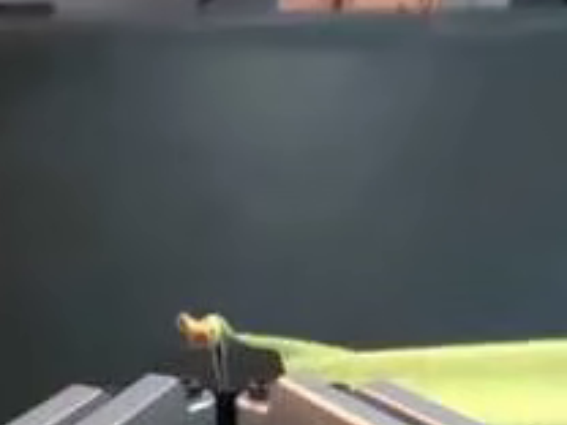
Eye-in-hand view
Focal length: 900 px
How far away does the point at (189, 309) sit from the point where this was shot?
about 34.5cm
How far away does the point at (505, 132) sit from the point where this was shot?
about 46.7cm
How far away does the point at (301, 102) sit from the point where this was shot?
about 47.2cm
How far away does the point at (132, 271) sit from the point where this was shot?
about 35.8cm
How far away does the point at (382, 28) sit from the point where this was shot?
about 54.5cm
